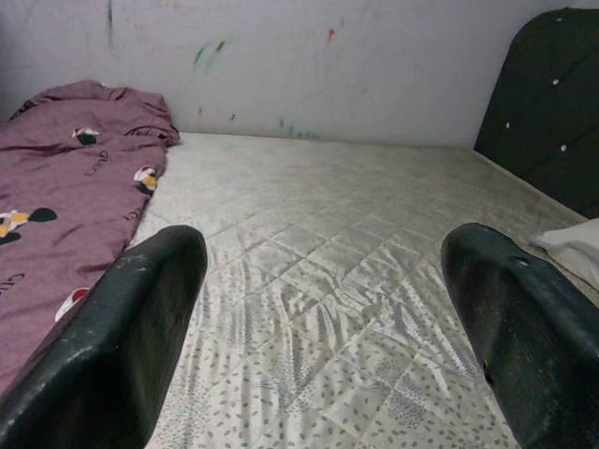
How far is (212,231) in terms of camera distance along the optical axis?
2.680ft

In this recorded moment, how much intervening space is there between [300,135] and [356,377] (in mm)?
1072

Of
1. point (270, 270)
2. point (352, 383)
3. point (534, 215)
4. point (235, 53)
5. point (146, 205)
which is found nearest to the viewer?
point (352, 383)

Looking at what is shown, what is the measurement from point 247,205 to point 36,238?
1.434ft

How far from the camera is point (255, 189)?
3.335 ft

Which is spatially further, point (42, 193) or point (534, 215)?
point (534, 215)

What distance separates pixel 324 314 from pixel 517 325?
586mm

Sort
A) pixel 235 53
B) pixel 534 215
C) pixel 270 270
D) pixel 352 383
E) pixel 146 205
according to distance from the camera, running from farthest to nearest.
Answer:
pixel 235 53 → pixel 534 215 → pixel 146 205 → pixel 270 270 → pixel 352 383

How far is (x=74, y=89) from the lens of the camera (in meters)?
1.173

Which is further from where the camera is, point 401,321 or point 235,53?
point 235,53

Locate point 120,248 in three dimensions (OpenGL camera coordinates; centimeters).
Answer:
(-34.3, -4.2, -71.1)

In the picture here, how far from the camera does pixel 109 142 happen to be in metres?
1.050

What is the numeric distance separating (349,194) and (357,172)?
0.178 meters

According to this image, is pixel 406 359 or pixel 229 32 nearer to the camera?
pixel 406 359

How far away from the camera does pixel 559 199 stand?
1195 mm

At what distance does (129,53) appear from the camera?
1208mm

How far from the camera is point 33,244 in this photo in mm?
682

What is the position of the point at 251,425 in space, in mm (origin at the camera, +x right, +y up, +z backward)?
(-63, -243, -462)

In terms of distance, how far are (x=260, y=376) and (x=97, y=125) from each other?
36.65 inches

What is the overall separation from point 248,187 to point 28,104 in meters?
0.749

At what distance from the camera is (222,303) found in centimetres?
63.7

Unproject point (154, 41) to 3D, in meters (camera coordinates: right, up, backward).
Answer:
(-0.474, 0.592, -1.206)

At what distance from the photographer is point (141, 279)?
70 millimetres
